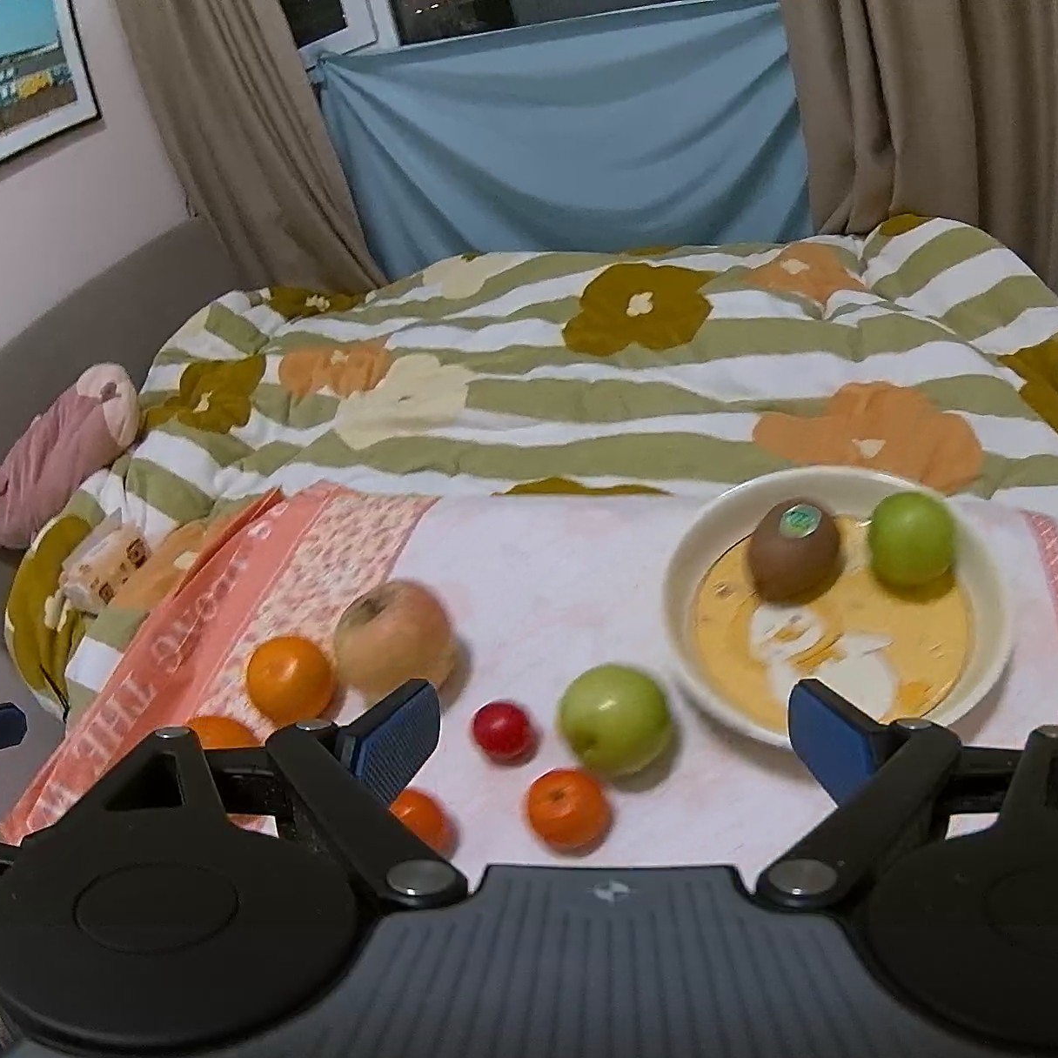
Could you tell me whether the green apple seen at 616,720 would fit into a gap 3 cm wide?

no

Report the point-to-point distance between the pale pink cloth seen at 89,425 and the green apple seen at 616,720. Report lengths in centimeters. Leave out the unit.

111.9

